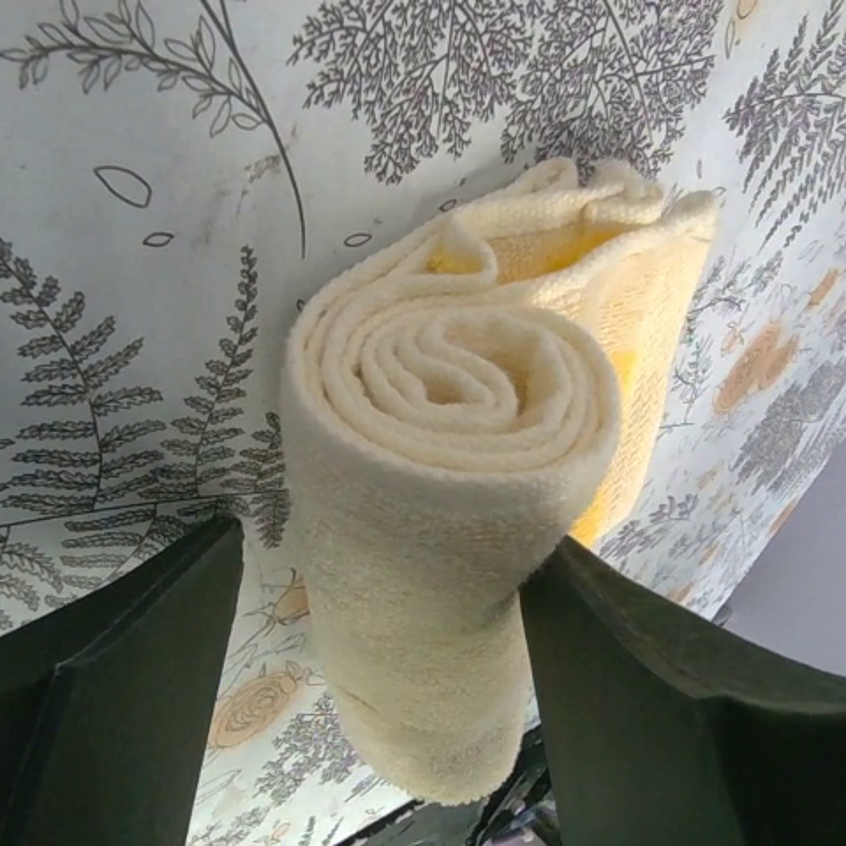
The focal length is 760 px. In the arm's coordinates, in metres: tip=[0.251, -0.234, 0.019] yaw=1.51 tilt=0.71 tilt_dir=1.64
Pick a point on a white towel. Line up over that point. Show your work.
White towel: pixel (453, 397)
Spot straight below the gripper: (374, 530)
Offset right in the picture ~ 0.007 m
Offset up in the picture ~ 0.039 m
Picture right, in the arm's axes = (cos(yaw), sin(yaw)) = (cos(1.51), sin(1.51)) = (0.061, 0.998)
Picture up, in the arm's axes = (-sin(yaw), cos(yaw)) = (-0.998, 0.061)
Move = offset right * picture right + offset up * picture up = 0.007 * (0.061, 0.998) + 0.039 * (-0.998, 0.061) = (-0.038, 0.009) m
Target = tip + move = (0.251, -0.234) + (-0.038, 0.009) = (0.213, -0.225) m
Distance to move = sqrt((-0.038)**2 + 0.009**2) = 0.039 m
Already lined up (within 0.02 m)? 0.039 >= 0.02, so no
